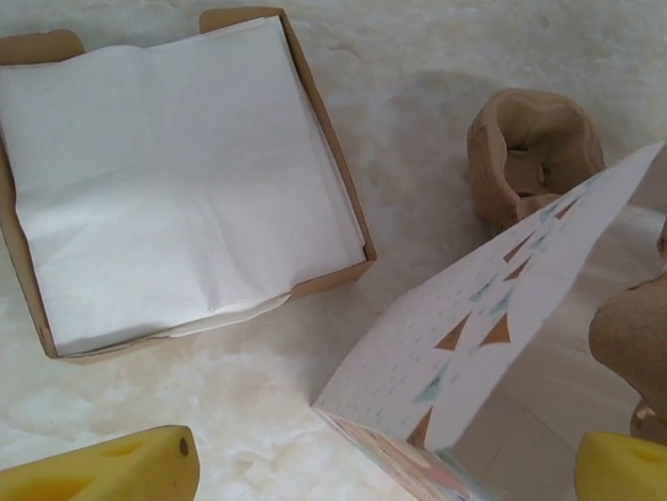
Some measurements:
To point right at the shallow brown cardboard tray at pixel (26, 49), I need to shift 24 centimetres to the left and 7 centimetres up.
Seen from the camera, the shallow brown cardboard tray lies at a depth of 31 centimetres.
